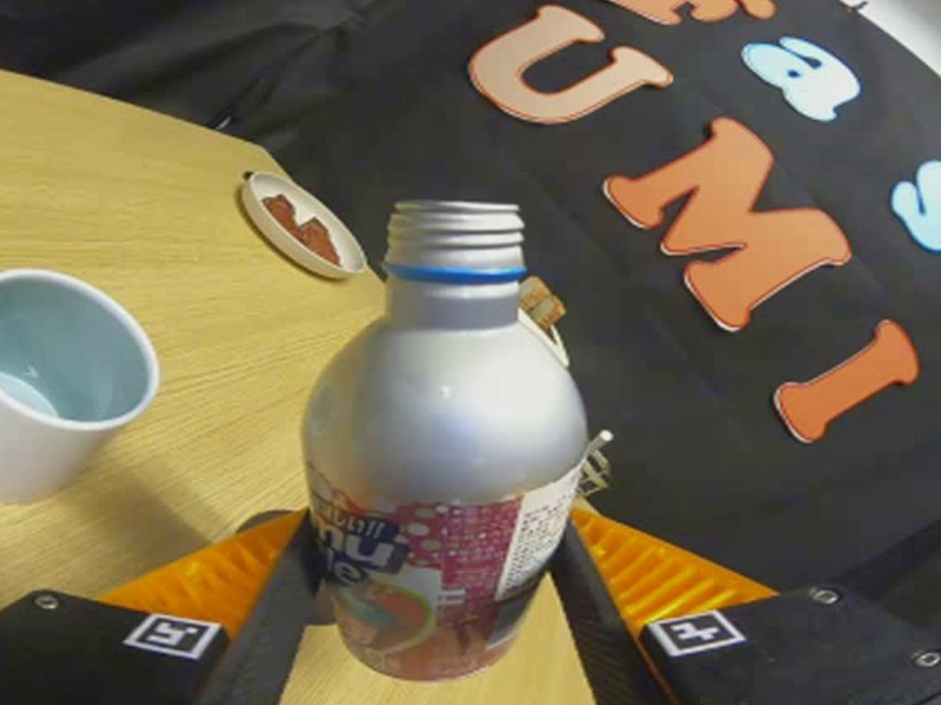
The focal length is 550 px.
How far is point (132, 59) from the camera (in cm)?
69.4
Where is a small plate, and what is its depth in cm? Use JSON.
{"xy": [261, 186], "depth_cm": 61.7}
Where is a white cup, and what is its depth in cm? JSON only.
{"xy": [39, 375], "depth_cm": 18.9}
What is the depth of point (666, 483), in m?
0.802
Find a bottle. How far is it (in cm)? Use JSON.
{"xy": [447, 408], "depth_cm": 9.4}
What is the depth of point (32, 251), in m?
0.265
